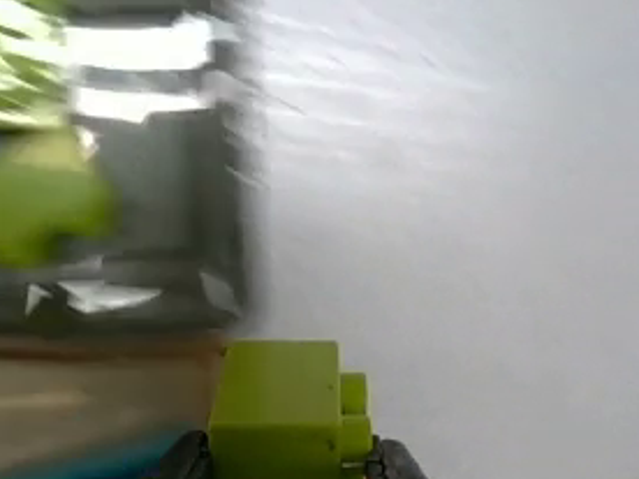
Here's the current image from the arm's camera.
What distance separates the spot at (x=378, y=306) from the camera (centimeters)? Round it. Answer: It's roughly 25 centimeters from the lens.
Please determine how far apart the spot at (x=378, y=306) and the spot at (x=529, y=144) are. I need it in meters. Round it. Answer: 0.06 meters or so.
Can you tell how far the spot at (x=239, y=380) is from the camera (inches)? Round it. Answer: I'd estimate 6 inches.
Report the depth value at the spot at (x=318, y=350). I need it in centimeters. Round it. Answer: 15 centimeters from the camera.
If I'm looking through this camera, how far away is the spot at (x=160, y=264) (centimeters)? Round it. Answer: Around 23 centimeters.
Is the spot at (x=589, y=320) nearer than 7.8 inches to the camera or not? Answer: No
